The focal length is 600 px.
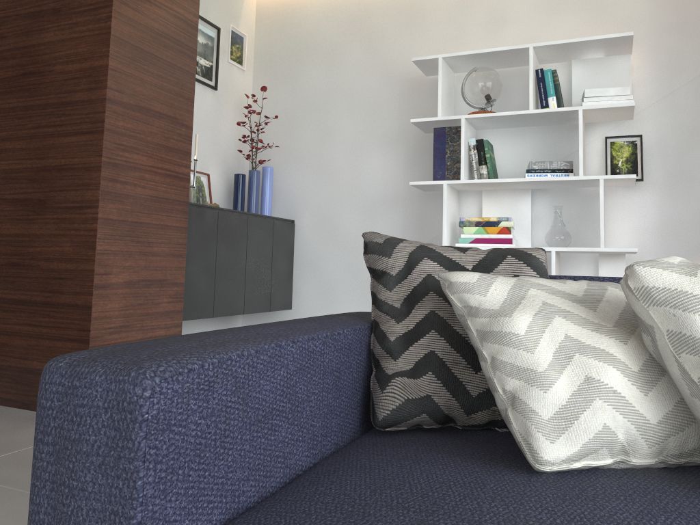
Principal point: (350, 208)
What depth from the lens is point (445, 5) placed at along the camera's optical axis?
374 centimetres

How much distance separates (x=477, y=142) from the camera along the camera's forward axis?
3350 millimetres

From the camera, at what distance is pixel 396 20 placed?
3856mm

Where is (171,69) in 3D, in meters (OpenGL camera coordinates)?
(-0.83, 0.65, -2.82)

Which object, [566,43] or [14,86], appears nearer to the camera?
[14,86]

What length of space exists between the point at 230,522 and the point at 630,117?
3068 mm

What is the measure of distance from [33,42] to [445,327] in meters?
2.38

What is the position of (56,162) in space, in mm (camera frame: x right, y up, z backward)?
(-1232, 194, -2534)

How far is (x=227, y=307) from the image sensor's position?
3.27 metres

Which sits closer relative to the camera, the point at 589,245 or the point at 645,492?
the point at 645,492

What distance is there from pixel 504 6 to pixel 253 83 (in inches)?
69.0

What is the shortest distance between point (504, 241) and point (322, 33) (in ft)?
6.22

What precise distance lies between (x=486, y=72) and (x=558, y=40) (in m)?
0.40

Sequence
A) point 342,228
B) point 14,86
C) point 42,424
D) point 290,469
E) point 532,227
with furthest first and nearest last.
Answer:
point 342,228, point 532,227, point 14,86, point 290,469, point 42,424

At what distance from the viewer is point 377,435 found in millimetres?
1120

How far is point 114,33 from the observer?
8.21ft

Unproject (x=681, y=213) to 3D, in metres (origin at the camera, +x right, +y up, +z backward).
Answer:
(1.70, -0.03, -3.11)

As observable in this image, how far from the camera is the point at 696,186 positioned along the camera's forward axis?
122 inches

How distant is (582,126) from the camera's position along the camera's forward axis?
3.05 m

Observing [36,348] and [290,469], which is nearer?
[290,469]

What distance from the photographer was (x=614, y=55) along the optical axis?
327cm

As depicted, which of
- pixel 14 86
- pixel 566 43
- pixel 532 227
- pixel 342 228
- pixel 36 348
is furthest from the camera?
pixel 342 228

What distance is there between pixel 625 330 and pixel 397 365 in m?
0.40
